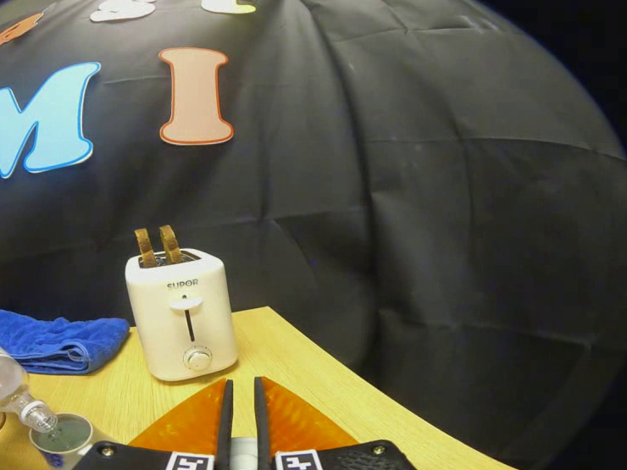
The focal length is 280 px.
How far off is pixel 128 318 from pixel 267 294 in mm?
319

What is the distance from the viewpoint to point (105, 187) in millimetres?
389

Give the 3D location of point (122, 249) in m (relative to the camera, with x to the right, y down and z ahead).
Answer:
(-0.355, 0.023, 0.419)

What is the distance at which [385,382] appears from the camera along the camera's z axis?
490mm

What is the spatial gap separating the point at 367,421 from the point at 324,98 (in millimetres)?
685

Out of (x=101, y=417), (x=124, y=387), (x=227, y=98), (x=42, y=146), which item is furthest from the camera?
(x=227, y=98)

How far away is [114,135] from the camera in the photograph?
15.40 inches

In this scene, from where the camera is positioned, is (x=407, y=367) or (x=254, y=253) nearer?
(x=407, y=367)

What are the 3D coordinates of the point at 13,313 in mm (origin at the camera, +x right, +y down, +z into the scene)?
(-569, 159, 258)

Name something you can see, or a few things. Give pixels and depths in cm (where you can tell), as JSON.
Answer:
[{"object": "lid", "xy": [243, 466]}, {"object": "blue towel", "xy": [61, 343], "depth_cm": 24.8}, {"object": "toaster", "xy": [184, 317], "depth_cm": 26.9}]

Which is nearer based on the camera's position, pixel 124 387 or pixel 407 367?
pixel 124 387

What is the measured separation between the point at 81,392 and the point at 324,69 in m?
0.878

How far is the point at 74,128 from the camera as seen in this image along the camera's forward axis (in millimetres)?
329

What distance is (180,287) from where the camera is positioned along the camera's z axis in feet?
0.876

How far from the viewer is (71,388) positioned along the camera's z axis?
0.191 metres

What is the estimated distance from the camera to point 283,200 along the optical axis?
600mm

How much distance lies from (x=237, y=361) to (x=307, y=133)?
544mm

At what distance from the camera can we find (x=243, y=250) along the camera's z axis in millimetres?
577
